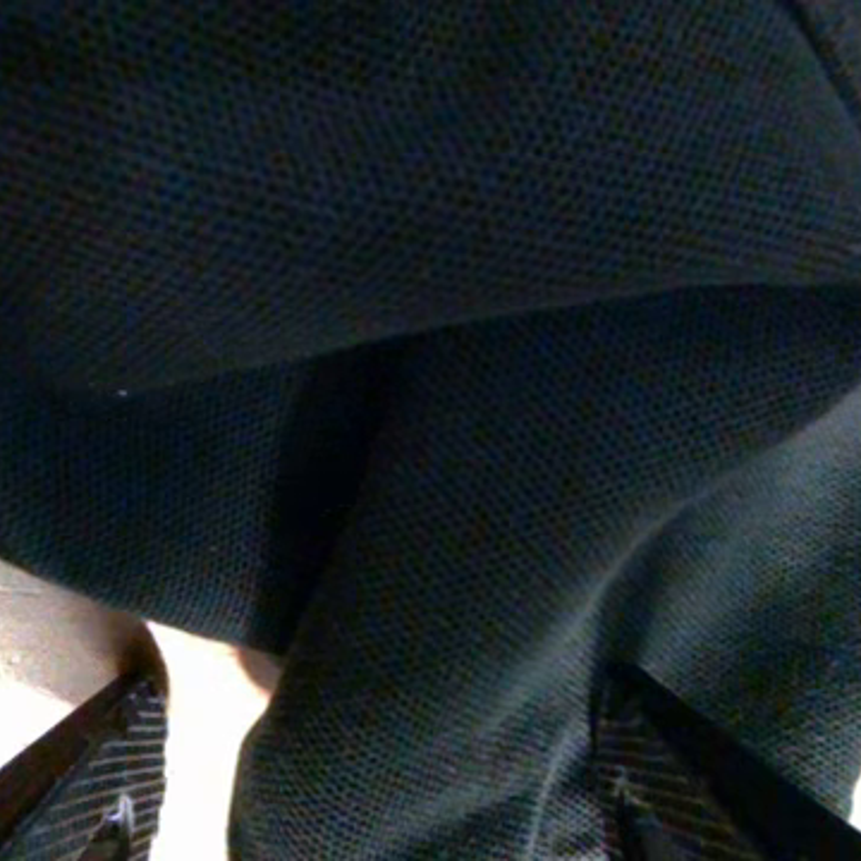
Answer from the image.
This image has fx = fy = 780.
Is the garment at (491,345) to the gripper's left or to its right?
right

